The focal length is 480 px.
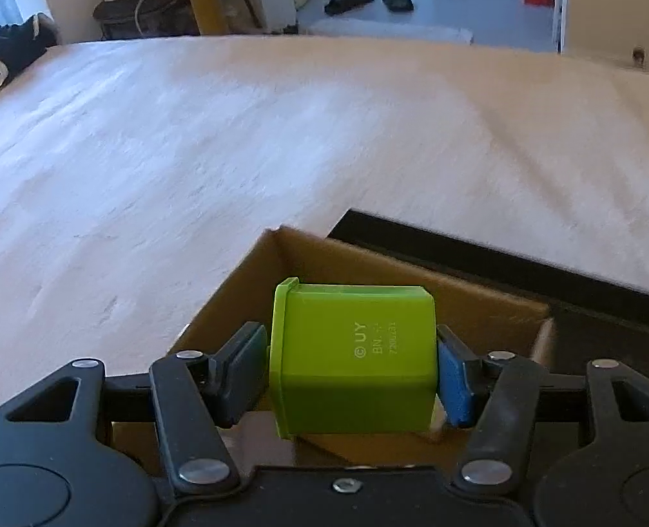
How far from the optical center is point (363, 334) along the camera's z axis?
0.392 ft

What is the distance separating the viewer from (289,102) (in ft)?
1.77

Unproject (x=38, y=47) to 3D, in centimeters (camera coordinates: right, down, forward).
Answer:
(-72.0, -51.3, 95.5)

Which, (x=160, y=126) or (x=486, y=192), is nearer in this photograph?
(x=486, y=192)

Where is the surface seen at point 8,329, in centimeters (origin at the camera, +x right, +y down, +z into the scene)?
(-28.7, 6.7, 36.8)

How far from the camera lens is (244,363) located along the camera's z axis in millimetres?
109

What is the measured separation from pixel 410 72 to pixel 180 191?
304mm

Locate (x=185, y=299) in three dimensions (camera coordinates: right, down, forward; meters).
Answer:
(-0.105, 0.028, 0.356)

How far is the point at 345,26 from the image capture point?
1.73 m

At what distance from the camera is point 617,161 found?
380mm

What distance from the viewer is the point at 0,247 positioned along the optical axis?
1.495 feet

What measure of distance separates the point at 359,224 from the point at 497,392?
0.26 metres

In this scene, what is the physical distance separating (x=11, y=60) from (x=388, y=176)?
39.43 inches

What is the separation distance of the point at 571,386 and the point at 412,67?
541 millimetres

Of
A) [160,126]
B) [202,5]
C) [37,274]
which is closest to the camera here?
[37,274]

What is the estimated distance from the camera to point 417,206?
1.263 ft

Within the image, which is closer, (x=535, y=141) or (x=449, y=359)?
(x=449, y=359)

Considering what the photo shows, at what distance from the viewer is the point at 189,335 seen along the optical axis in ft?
0.71

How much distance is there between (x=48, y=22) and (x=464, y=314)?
126.9 centimetres

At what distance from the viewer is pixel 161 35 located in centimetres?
131.3

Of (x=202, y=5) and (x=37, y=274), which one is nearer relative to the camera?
(x=37, y=274)

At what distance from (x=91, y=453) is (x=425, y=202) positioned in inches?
14.01

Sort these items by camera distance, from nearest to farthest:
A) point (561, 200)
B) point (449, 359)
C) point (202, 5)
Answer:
point (449, 359) → point (561, 200) → point (202, 5)
